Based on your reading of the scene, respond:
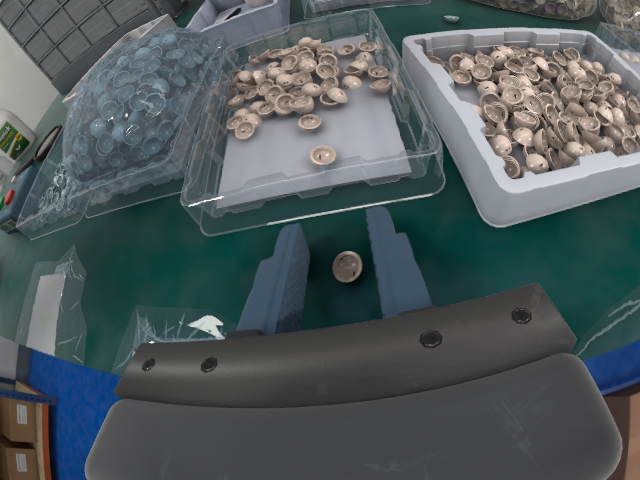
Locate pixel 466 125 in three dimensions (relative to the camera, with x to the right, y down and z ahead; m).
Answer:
(0.078, -0.061, 0.140)

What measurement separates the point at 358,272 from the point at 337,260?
0.54 inches

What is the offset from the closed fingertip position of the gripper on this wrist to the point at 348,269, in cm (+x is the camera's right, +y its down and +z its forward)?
(0.6, 1.9, -0.1)

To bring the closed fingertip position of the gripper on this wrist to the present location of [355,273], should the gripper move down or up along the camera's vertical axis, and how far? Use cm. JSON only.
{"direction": "down", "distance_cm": 2.0}

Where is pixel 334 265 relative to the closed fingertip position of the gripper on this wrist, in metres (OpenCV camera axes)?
(-0.001, 0.016, -0.002)

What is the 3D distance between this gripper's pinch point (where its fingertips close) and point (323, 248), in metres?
0.014

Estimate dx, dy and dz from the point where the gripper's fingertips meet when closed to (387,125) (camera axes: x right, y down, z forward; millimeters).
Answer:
(35, -70, 30)

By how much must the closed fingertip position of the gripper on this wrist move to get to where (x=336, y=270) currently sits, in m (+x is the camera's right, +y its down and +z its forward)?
(0.000, 0.019, -0.003)

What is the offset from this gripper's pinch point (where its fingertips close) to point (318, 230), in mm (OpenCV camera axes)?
(-9, -2, 14)

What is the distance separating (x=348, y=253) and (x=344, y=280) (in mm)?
14

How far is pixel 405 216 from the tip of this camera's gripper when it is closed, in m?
0.039

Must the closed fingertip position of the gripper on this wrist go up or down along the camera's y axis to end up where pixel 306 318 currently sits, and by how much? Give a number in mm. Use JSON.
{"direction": "down", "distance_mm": 43}

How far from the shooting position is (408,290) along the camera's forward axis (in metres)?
0.087

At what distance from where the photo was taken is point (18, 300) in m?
0.228

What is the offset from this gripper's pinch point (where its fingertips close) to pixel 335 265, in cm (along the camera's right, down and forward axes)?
(-0.1, 1.6, -0.2)

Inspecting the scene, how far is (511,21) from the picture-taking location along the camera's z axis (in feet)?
0.730

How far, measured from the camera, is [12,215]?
25.3 centimetres

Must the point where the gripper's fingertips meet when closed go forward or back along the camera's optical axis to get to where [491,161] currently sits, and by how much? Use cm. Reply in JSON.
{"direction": "back", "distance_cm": 2.5}

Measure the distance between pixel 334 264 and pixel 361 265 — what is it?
14 mm

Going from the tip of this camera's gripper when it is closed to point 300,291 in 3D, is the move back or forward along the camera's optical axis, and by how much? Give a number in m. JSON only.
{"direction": "back", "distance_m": 0.026}
